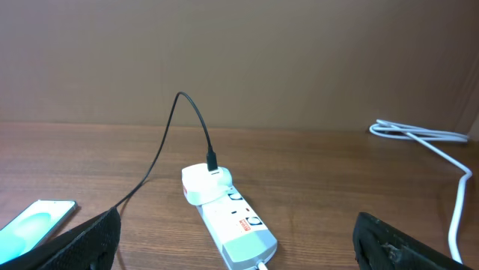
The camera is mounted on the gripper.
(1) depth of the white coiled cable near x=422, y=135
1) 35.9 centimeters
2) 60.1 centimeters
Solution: 2) 60.1 centimeters
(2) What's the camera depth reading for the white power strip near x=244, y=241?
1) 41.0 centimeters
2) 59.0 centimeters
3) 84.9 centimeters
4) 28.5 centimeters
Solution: 4) 28.5 centimeters
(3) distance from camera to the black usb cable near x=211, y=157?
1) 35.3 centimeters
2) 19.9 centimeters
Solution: 1) 35.3 centimeters
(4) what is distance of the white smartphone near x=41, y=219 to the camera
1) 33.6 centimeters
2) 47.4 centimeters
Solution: 1) 33.6 centimeters
